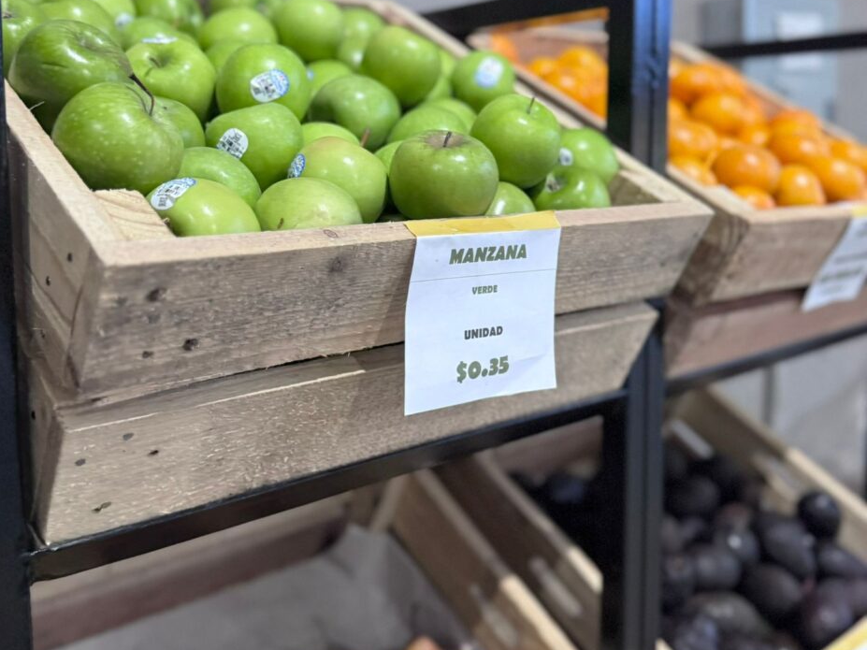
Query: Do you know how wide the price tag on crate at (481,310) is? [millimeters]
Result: 113
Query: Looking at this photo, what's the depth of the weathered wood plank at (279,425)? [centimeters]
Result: 79.1
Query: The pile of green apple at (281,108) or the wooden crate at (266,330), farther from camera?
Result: pile of green apple
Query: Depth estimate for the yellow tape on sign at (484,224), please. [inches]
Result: 32.0
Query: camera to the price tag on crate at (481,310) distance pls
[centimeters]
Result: 83.1
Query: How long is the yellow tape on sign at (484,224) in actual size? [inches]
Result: 4.2
